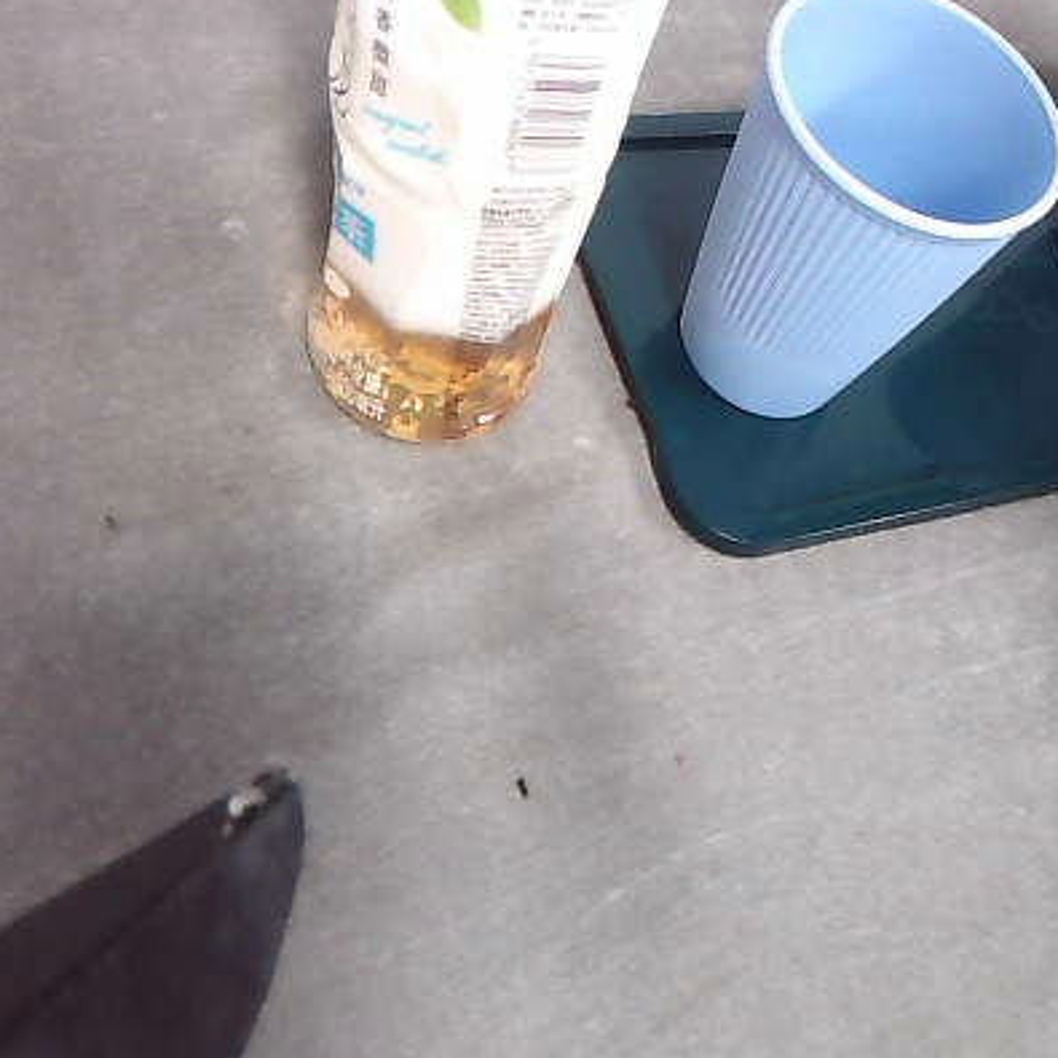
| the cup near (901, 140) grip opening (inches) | 2.9 |
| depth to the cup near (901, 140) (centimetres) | 35.6 |
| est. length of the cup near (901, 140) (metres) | 0.121 |
